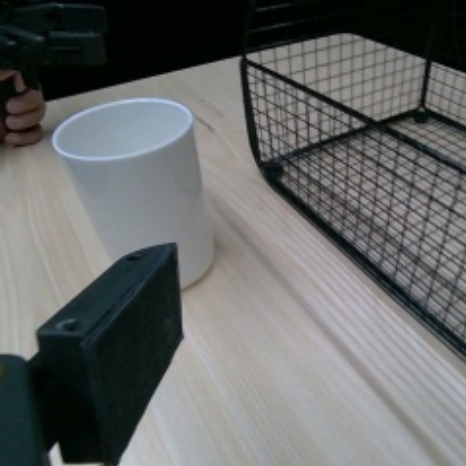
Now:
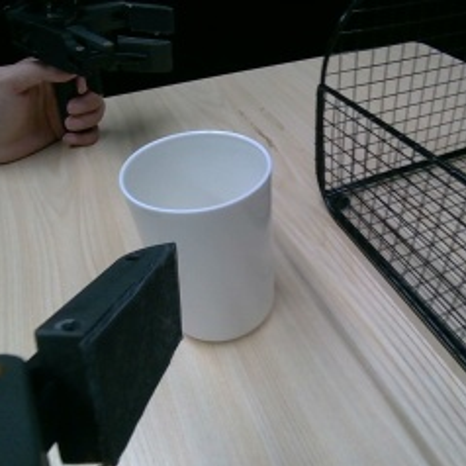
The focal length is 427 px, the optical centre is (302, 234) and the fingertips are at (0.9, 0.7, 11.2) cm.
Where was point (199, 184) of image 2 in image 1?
[123, 140]
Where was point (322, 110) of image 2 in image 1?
[247, 83]
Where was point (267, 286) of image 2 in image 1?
[206, 244]
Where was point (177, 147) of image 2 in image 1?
[107, 115]
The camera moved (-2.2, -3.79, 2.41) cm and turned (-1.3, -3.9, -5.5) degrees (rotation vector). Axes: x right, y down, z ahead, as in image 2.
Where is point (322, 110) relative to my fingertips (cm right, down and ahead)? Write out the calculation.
Match in image 1: (247, 83)
Lens distortion: small
With the camera's turn undone = (247, 83) rotated by (1.3, 3.9, 5.5) degrees = (291, 70)
Parallax in y = 70 - 110 = -40 px
Pixels from centre = 70 - 234 = -164 px
Depth = (focal length * move down - pixels from centre * move ahead) / parallax = (427 * (-3.79) - (-164) * 2.41) / (-40) = (-1618.33 - (-395.24)) / (-40) = -1223.09 / (-40) = 30.6 cm
Right of the camera = (x - centre x) * depth / focal length = (322 - 302) * 30.6 / 427 = 1.4 cm
Down from the camera = (y - centre y) * depth / focal length = (110 - 234) * 30.6 / 427 = -8.9 cm
From the fingertips = (right, down, depth) - fingertips = (1.4, -8.9, 30.6) - (0.9, 0.7, 11.2) = (0.5, -9.6, 19.4) cm
Between the fingers? no
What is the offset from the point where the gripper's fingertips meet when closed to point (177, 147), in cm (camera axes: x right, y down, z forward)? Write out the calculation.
Match in image 1: (107, 115)
Lens distortion: small
With the camera's turn undone = (107, 115) rotated by (1.3, 3.9, 5.5) degrees = (152, 91)
Parallax in y = 91 - 147 = -56 px
Pixels from centre = 91 - 234 = -143 px
Depth = (focal length * move down - pixels from centre * move ahead) / parallax = (427 * (-3.79) - (-143) * 2.41) / (-56) = (-1618.33 - (-344.63)) / (-56) = -1273.7 / (-56) = 22.7 cm
Right of the camera = (x - centre x) * depth / focal length = (177 - 302) * 22.7 / 427 = -6.6 cm
Down from the camera = (y - centre y) * depth / focal length = (147 - 234) * 22.7 / 427 = -4.6 cm
From the fingertips = (right, down, depth) - fingertips = (-6.6, -4.6, 22.7) - (0.9, 0.7, 11.2) = (-7.5, -5.3, 11.5) cm
Between the fingers? no
